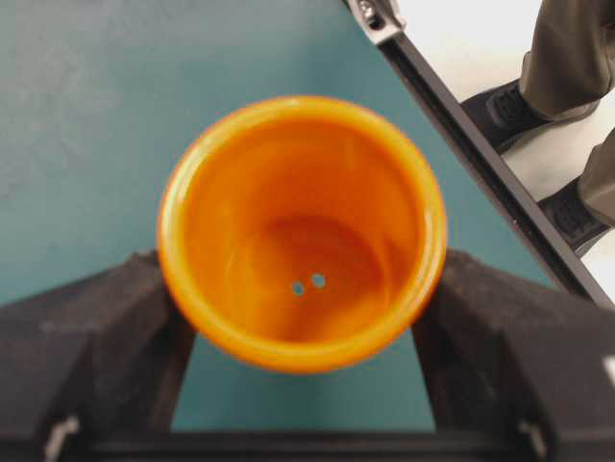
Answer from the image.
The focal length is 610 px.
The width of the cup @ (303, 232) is 5.8 centimeters.
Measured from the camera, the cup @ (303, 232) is 17.2 centimeters away.
